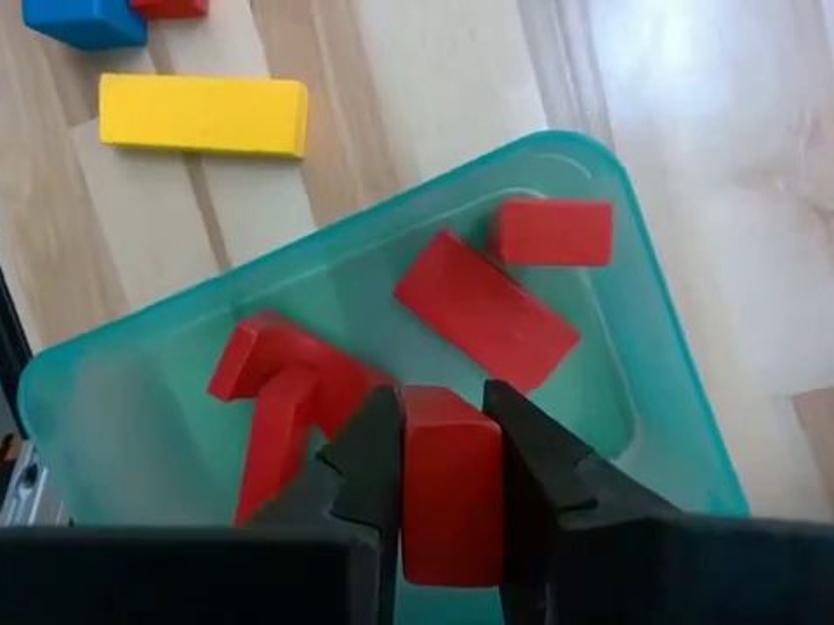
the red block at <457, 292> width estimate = 0.03 m
